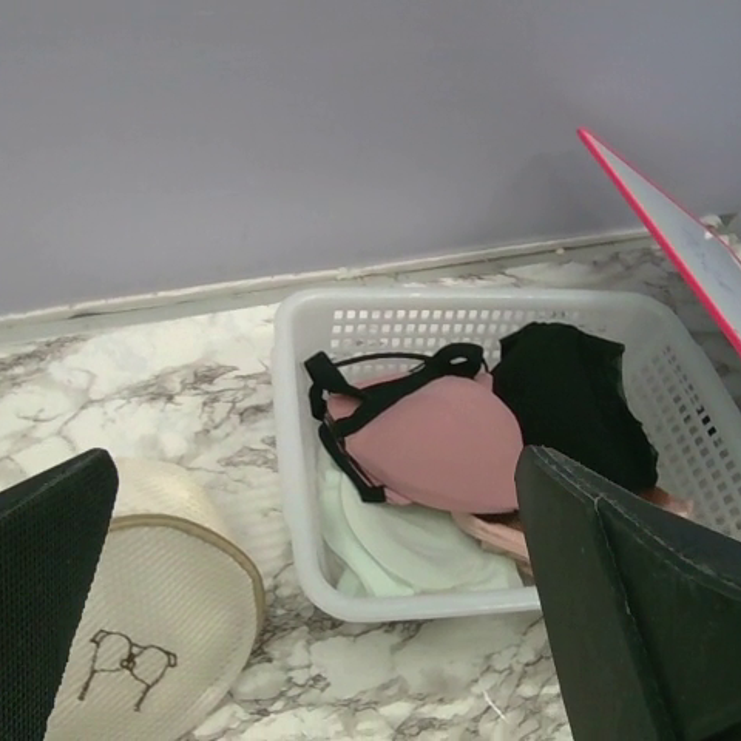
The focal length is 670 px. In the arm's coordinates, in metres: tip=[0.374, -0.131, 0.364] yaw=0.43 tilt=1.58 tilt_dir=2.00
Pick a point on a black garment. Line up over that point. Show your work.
Black garment: pixel (567, 386)
Spot straight below the gripper: below the image
Error right in the image ~ 0.214 m
Error up in the image ~ 0.241 m
Image right, in the arm's axes = (cos(yaw), sin(yaw)) = (cos(0.43), sin(0.43)) = (0.909, 0.417)
Image up, in the arm's axes = (-sin(yaw), cos(yaw)) = (-0.417, 0.909)
Move = error right * image right + error up * image up = 0.214 * (0.909, 0.417) + 0.241 * (-0.417, 0.909) = (0.094, 0.308) m
Target = tip + move = (0.374, -0.131) + (0.094, 0.308) = (0.468, 0.177) m
Length of the move = sqrt(0.094**2 + 0.308**2) = 0.322 m
Lined up before the move (within 0.02 m)? 0.322 >= 0.02, so no
